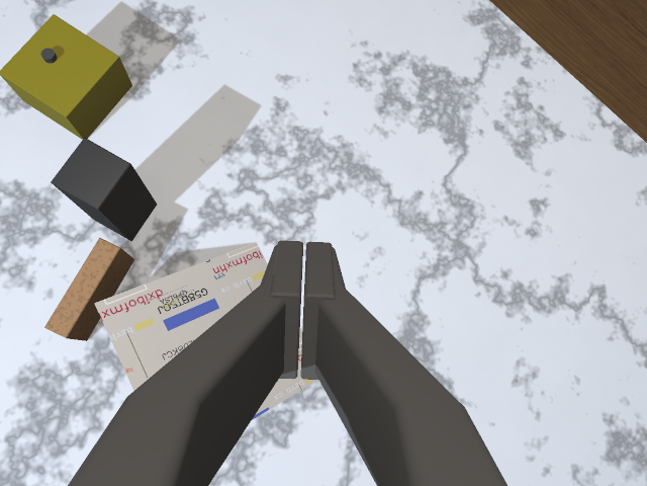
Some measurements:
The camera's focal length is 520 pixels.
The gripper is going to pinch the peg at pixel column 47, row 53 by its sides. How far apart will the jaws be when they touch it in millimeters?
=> 11
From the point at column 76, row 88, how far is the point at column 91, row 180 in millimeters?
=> 123
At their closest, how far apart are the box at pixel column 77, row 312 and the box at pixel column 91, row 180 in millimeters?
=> 14
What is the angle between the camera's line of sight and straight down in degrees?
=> 15
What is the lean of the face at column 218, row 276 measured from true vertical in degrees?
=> 68
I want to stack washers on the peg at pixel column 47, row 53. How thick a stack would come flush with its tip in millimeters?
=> 6
